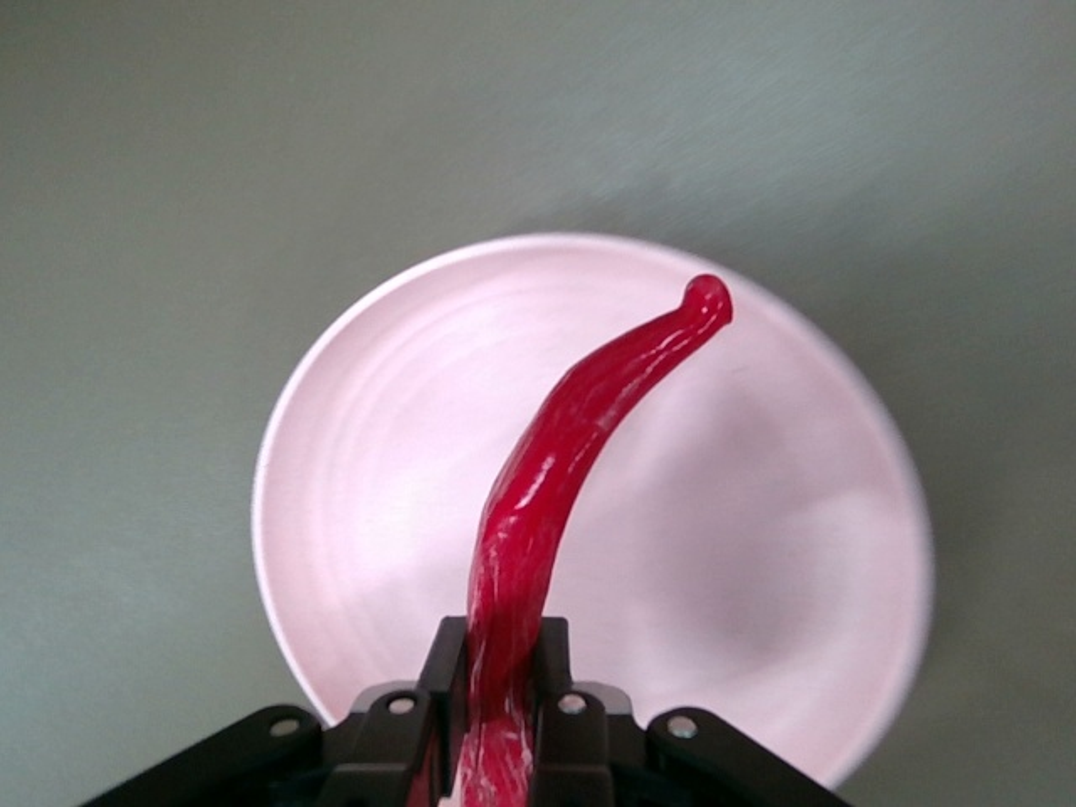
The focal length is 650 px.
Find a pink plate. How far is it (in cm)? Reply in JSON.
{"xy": [372, 488], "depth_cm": 21.3}
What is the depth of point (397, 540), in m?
0.22
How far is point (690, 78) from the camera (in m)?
0.17
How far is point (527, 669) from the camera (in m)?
0.14
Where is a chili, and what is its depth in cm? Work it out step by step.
Location: (572, 437)
Opposite edges: (457, 767), (646, 323)
Span in the image = √((646 − 457)² + (767 − 323)²) = 483 px
Physical span ≈ 10.4 cm
Depth = focal length × physical span ÷ span in the image = 650 × 10.4 ÷ 483 = 14.0 cm
